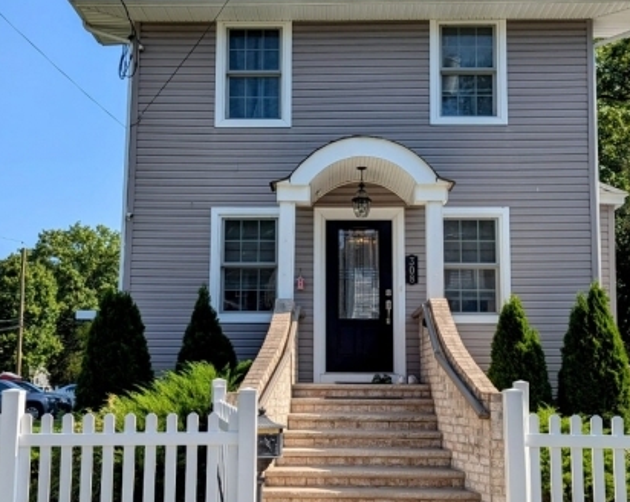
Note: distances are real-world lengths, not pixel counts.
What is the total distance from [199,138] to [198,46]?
1.33 metres

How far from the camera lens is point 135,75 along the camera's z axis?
10.8 meters

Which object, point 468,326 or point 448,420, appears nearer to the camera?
point 448,420

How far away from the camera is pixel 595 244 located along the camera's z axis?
34.6ft

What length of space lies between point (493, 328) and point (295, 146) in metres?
3.65

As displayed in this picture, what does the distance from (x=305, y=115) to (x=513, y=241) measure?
3337 mm

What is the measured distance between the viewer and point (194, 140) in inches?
422

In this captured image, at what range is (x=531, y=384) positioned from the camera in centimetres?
884

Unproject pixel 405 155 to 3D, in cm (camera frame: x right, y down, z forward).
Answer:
(113, -119, 967)

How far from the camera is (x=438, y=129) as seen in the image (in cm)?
1078

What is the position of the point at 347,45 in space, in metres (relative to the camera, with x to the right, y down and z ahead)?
(0.46, -2.90, 10.97)

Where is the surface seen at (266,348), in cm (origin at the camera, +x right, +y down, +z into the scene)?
(-51, 103, 811)

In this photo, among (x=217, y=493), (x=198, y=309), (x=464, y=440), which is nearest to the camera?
(x=217, y=493)

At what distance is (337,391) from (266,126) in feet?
13.0

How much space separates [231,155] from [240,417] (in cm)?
626

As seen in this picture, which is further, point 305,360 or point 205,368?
point 305,360

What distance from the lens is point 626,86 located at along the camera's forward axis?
23205mm

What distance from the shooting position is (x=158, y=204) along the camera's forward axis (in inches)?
416

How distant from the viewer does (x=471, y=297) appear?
34.5 ft

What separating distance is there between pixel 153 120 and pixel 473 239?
4.72 meters

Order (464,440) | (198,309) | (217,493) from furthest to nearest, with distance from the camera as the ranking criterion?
(198,309), (464,440), (217,493)

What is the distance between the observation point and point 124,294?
31.9 ft
